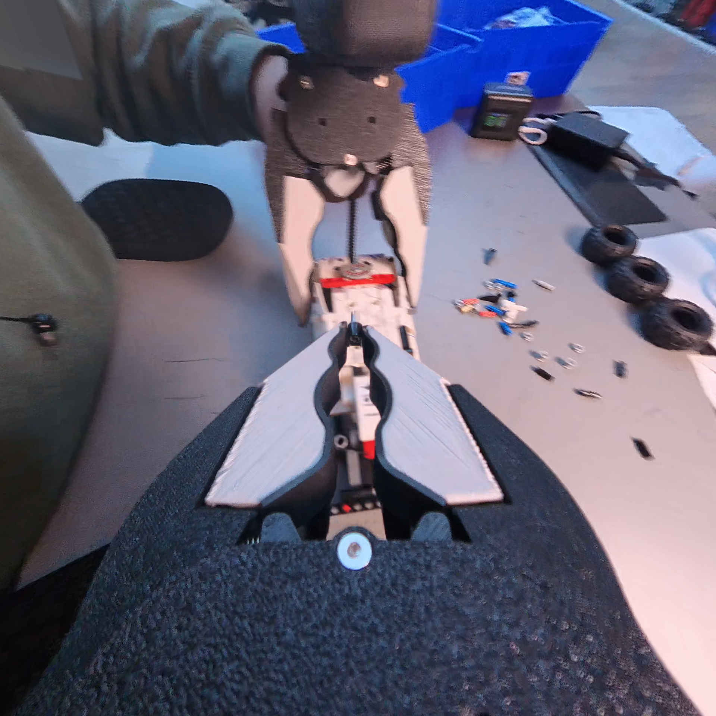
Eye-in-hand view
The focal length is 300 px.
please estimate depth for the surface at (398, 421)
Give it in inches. 3.3 inches.
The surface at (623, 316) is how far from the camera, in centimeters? 31.8 centimeters.
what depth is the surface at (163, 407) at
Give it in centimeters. 25.5 centimeters.
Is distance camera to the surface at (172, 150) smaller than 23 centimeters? No.
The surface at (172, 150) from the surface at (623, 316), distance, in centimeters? 63.2 centimeters.
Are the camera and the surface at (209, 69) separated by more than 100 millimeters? Yes.
